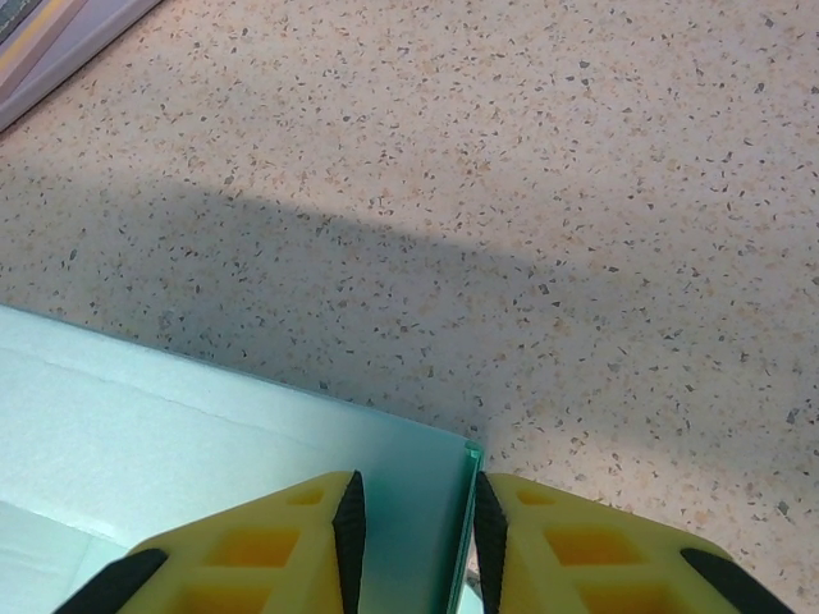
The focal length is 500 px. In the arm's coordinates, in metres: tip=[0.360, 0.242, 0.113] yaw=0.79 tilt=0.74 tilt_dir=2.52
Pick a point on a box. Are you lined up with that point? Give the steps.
Box: pixel (192, 435)
Spot straight below the gripper: (419, 497)
Error right in the picture ≈ -0.047 m
Error up in the picture ≈ 0.012 m
Picture right, in the arm's axes = (cos(yaw), sin(yaw)) = (cos(0.79), sin(0.79)) = (0.704, 0.710)
Picture up, in the arm's axes = (-sin(yaw), cos(yaw)) = (-0.710, 0.704)
Move = error right × picture right + error up × picture up = -0.047 × (0.704, 0.710) + 0.012 × (-0.710, 0.704) = (-0.042, -0.025) m
Goal = tip + move = (0.360, 0.242) + (-0.042, -0.025) = (0.318, 0.217) m
Length of the move = √((-0.042)² + (-0.025)²) = 0.049 m
Lined up (within 0.02 m)? 0.049 ≥ 0.02, so no
